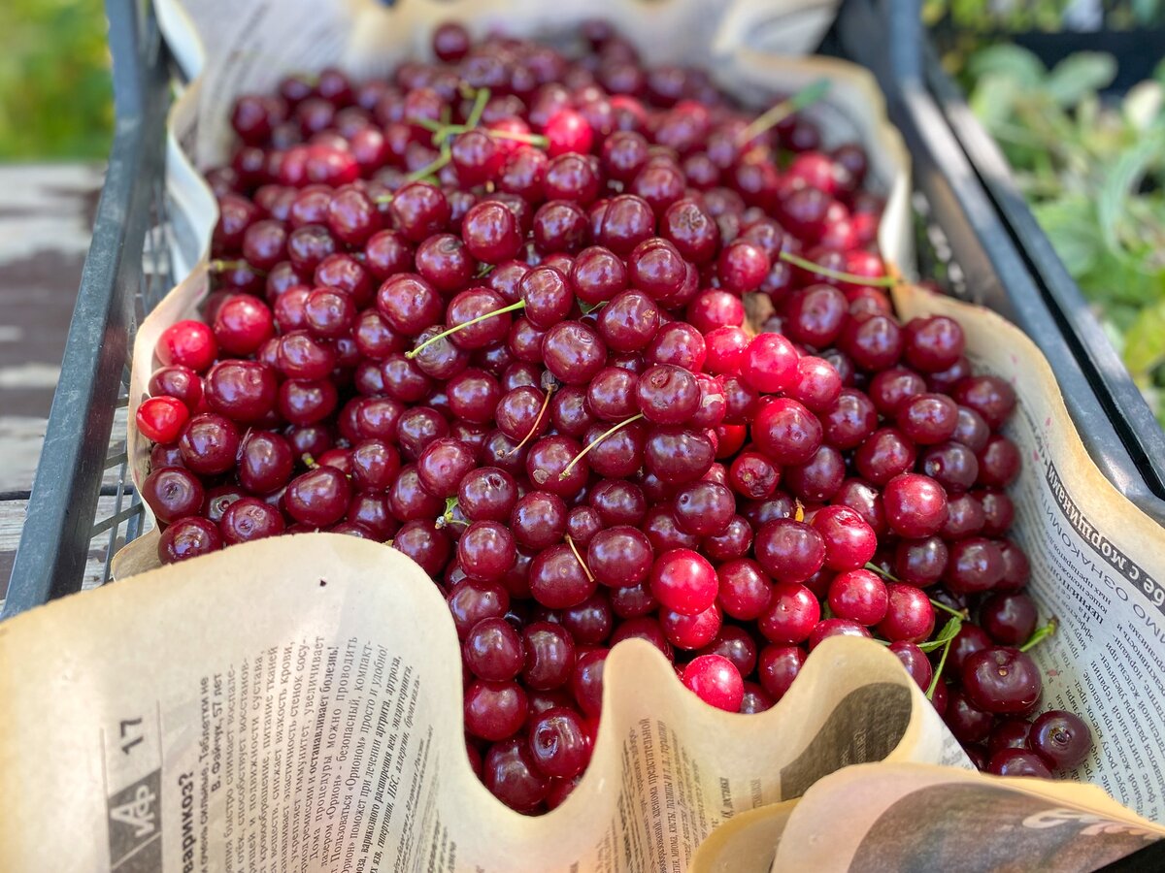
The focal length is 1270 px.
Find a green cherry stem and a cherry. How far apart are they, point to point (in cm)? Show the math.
Green cherry stem: at (464, 326), depth ≈ 33.0 cm
Cherry: at (1001, 680), depth ≈ 31.9 cm
Offset across the image ≈ 16.3 cm
Depth offset = 33.0 − 31.9 = 1.1 cm
Straight-line distance = √(offset across the image² + depth offset²) = √(16.3² + 1.1²) = 16.3 cm
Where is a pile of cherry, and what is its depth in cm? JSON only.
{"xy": [598, 394], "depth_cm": 31.6}
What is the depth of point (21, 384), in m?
0.424
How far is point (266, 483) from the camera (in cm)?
34.3
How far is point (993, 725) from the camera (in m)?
0.332
